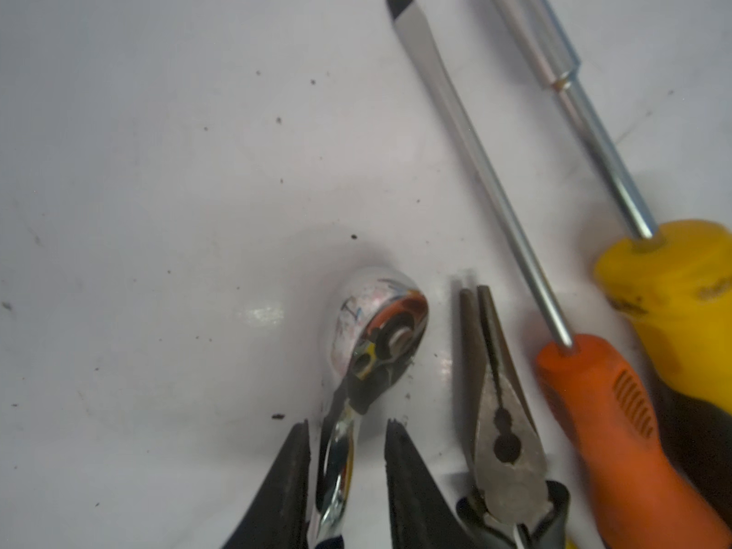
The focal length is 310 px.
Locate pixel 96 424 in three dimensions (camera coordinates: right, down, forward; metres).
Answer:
(-0.094, 0.049, 0.102)

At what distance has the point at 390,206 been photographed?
8.9 cm

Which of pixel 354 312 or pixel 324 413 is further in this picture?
pixel 324 413

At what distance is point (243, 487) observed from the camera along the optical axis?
10.9cm

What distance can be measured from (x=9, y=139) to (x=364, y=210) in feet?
0.345

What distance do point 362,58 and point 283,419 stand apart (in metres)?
0.105

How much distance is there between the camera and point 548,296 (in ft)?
0.289

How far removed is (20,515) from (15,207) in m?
0.109

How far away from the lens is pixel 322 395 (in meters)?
0.102

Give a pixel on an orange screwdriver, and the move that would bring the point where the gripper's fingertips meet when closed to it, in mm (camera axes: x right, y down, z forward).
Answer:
(616, 428), offset (68, -13, -14)

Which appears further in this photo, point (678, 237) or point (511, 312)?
point (511, 312)

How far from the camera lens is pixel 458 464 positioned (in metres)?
0.109

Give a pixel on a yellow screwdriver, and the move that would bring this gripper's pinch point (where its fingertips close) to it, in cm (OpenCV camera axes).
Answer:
(697, 309), offset (7.9, -4.2, -2.2)

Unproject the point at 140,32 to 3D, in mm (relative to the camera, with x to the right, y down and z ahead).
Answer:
(-61, -61, 78)

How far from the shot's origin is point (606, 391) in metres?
0.080

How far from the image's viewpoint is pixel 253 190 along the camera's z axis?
87mm

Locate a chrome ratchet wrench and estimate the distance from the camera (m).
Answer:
[374,327], 0.072 m

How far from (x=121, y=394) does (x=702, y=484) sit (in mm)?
175

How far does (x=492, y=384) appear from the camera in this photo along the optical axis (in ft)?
0.301
